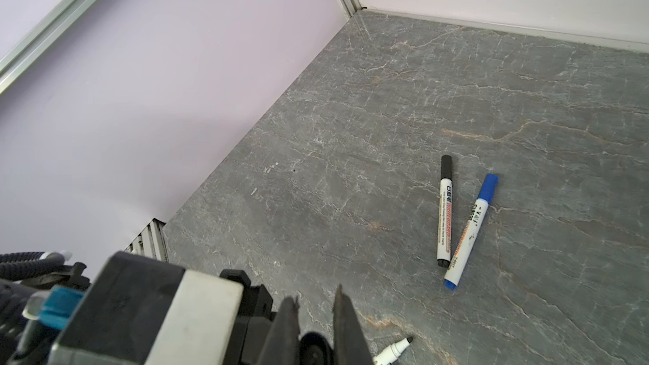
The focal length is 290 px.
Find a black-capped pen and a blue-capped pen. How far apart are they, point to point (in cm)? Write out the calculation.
Black-capped pen: at (444, 212), depth: about 36.2 cm
Blue-capped pen: at (471, 229), depth: about 33.6 cm
Offset across the image: about 2.4 cm
Depth offset = 36.2 - 33.6 = 2.6 cm
Total distance = sqrt(offset across the image^2 + depth offset^2) = sqrt(2.4^2 + 2.6^2) = 3.5 cm
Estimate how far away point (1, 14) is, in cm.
45.6
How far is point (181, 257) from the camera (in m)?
0.597
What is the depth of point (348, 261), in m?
0.407
